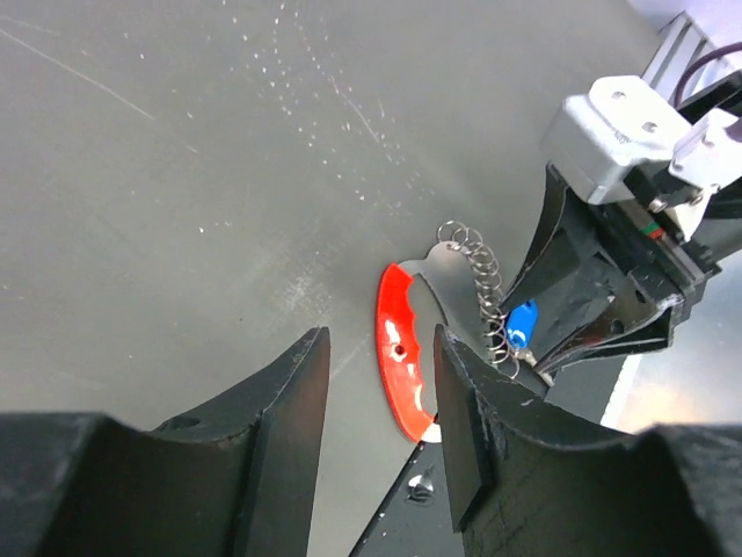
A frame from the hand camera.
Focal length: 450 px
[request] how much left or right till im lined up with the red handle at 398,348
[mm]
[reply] Right 12 mm.
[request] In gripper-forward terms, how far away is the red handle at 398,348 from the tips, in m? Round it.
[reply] 0.08 m.
